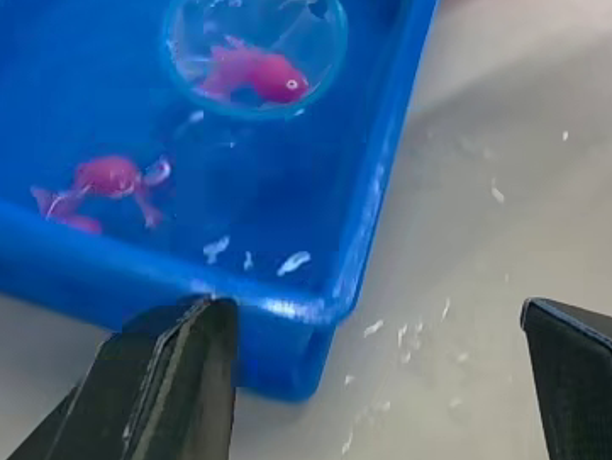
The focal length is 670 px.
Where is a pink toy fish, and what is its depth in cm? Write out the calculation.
Pixel: (112, 177)
Edge pixels: (37, 199), (148, 189)
Apparent size = sqrt((148 - 37)^2 + (199 - 189)^2) = 111 px
Actual size ≈ 4.1 cm
Distance from the camera = focal length * actual size / apparent size = 670 * 4.1 / 111 = 24.7 cm
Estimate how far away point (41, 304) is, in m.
0.236
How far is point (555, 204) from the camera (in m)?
0.329
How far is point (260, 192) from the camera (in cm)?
27.9
